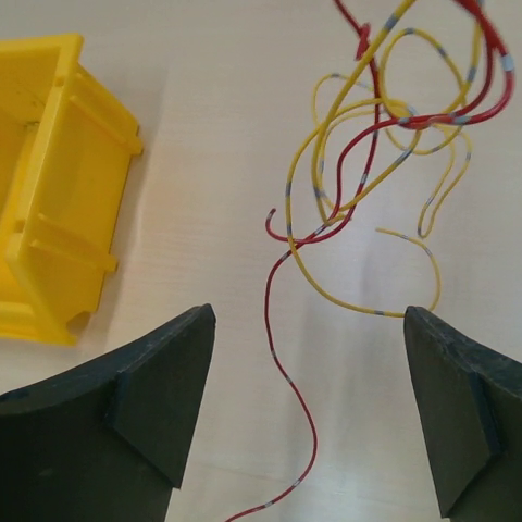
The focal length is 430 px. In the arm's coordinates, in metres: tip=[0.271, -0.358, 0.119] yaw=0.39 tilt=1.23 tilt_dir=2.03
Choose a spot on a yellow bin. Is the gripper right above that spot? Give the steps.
Yellow bin: pixel (57, 141)
Spot straight below the gripper: (351, 352)
Error right in the picture ~ -0.148 m
Error up in the picture ~ 0.109 m
Picture right, in the arm's axes = (cos(yaw), sin(yaw)) = (cos(0.39), sin(0.39)) = (0.925, 0.380)
Picture up, in the arm's axes = (-sin(yaw), cos(yaw)) = (-0.380, 0.925)
Move = error right * picture right + error up * picture up = -0.148 * (0.925, 0.380) + 0.109 * (-0.380, 0.925) = (-0.178, 0.045) m
Goal = tip + move = (0.271, -0.358) + (-0.178, 0.045) = (0.093, -0.313) m
Length of the move = sqrt((-0.178)**2 + 0.045**2) = 0.184 m
Lined up (within 0.02 m)? 0.184 >= 0.02, so no
